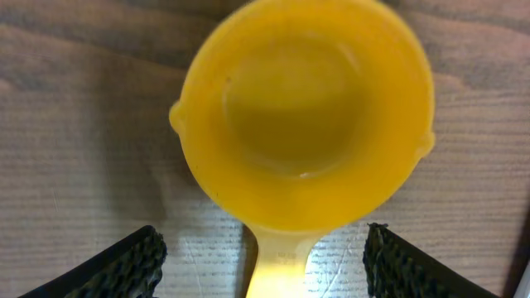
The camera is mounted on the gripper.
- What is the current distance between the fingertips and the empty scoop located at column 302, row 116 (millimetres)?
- Roughly 47 mm.
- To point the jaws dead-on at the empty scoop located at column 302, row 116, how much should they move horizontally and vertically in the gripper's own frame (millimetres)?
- 14 mm right / 41 mm up.
